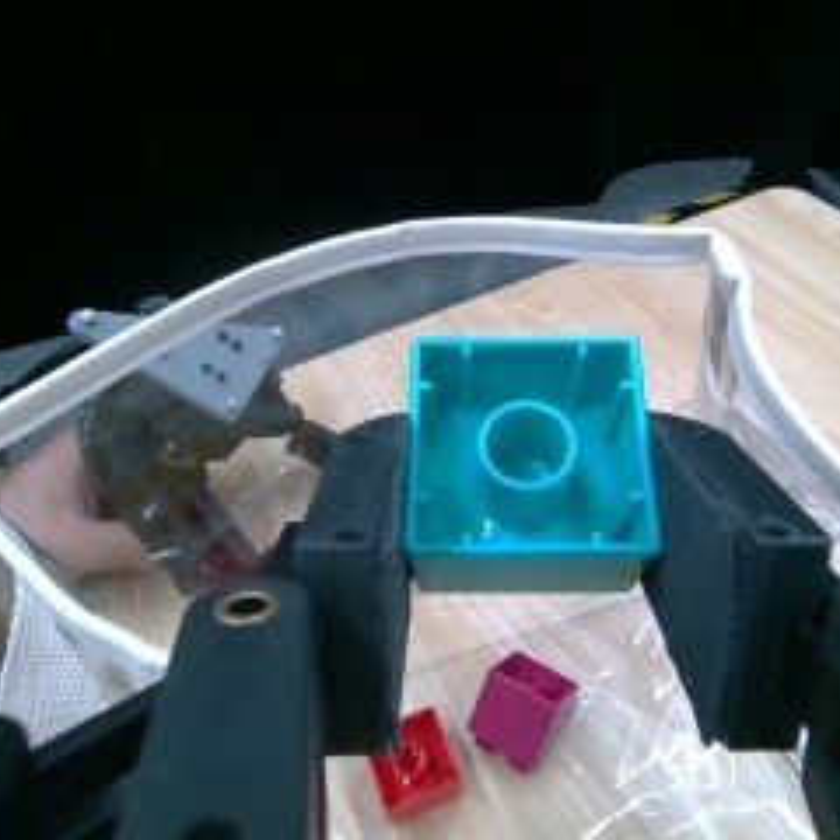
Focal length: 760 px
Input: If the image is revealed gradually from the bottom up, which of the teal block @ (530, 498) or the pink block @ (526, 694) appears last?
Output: the teal block
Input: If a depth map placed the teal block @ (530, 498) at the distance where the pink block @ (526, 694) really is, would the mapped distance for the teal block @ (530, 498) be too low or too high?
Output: too high
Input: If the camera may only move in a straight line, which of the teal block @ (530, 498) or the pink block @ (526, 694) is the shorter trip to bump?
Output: the teal block
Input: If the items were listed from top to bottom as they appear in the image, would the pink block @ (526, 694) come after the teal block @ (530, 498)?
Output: yes
